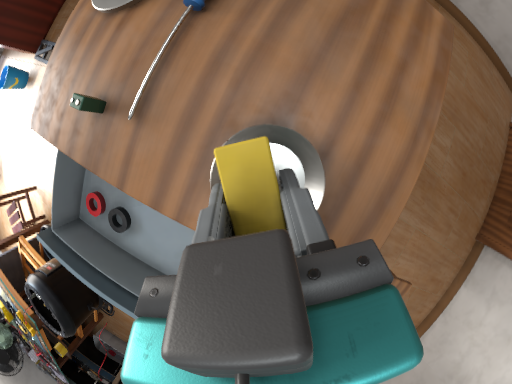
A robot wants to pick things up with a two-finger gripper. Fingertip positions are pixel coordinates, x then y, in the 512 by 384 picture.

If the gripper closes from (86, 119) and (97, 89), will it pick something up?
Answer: Yes

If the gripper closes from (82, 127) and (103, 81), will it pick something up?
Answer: Yes

